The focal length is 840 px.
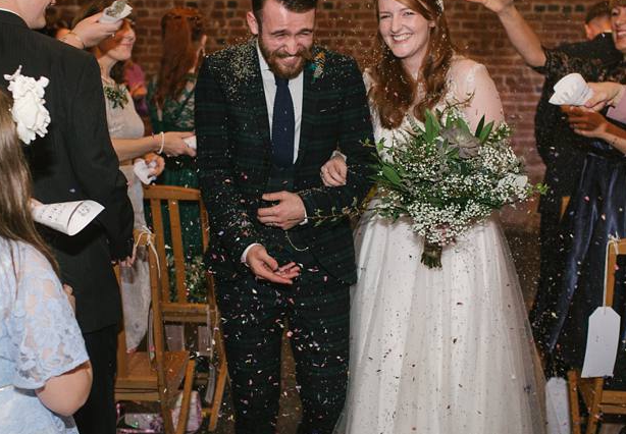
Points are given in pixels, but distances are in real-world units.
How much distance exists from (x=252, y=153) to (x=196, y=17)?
205cm

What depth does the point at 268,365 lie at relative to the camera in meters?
2.75

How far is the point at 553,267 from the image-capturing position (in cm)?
386

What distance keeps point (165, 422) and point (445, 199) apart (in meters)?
1.47

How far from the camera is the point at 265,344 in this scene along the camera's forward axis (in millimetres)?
2738

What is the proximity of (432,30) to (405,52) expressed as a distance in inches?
5.3

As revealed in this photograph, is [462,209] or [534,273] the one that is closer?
[462,209]

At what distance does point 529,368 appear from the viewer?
2.81 m

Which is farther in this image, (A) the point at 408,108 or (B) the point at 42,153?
(A) the point at 408,108

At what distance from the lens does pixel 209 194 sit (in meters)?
2.71

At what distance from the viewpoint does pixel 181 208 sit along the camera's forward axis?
15.0ft

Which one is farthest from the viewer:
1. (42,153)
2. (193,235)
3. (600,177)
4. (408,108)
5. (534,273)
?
(534,273)

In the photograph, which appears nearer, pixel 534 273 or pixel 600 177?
pixel 600 177

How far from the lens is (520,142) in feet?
24.8

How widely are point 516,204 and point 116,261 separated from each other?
4.49ft

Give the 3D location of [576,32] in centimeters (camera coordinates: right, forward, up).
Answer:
(243, 774, 171)

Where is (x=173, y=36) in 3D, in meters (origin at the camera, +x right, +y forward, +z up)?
(-0.71, 4.31, 0.92)

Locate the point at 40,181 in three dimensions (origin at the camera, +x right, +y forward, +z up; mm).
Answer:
(-778, 2407, 100)

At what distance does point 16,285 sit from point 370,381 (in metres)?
1.34

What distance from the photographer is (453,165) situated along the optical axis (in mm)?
2500

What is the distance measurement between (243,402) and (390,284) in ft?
2.06

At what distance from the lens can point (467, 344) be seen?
269cm

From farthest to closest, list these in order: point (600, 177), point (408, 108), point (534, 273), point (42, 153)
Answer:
point (534, 273), point (600, 177), point (408, 108), point (42, 153)
